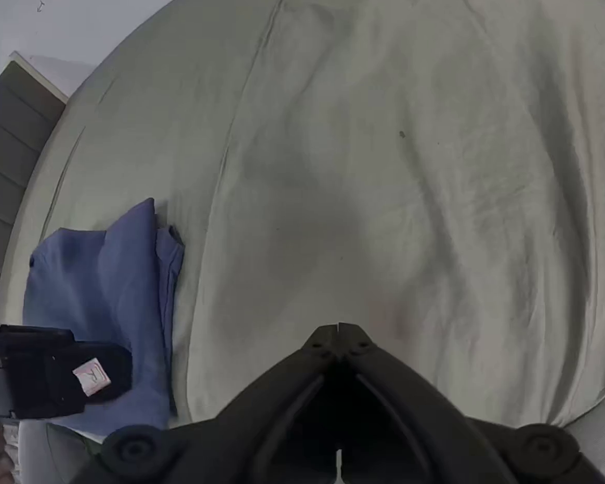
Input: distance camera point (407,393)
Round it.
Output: 7 cm
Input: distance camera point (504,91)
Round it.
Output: 14 cm
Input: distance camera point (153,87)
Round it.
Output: 38 cm
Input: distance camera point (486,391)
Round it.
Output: 11 cm
